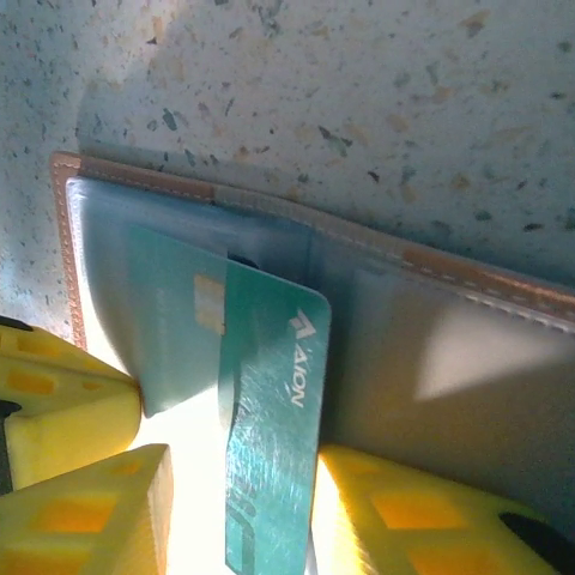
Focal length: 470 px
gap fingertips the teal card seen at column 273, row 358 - 25 millimeters
